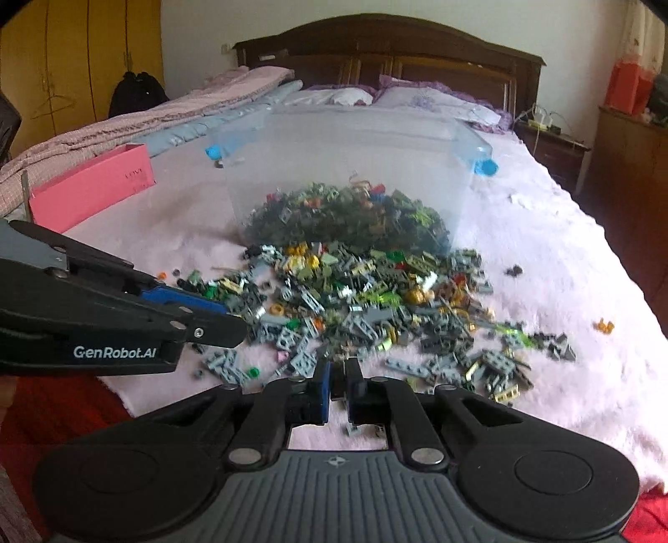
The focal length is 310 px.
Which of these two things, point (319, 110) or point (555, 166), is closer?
point (319, 110)

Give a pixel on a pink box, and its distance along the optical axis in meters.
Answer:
(92, 183), 0.446 meters

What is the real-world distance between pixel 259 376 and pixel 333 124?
1.182 ft

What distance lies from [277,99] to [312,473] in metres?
1.884

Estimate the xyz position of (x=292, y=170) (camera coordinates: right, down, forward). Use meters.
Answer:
(-0.044, -0.117, 0.286)

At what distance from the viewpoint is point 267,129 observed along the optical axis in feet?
0.828

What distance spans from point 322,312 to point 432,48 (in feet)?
6.699

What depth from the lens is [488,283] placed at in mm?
299

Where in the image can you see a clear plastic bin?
(347, 142)

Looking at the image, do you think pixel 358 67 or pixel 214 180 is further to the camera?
pixel 358 67

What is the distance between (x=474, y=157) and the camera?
0.814 ft

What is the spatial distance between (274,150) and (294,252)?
0.355 feet

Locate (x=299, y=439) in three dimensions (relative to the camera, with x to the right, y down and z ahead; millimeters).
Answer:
(-24, 94, 182)

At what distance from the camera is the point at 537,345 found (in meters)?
0.235

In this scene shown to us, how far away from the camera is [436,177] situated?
272mm

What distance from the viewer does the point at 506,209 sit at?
468 millimetres

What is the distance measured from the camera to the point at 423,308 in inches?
10.41

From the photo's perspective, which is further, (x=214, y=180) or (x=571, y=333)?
(x=214, y=180)

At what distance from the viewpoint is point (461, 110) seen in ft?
4.523
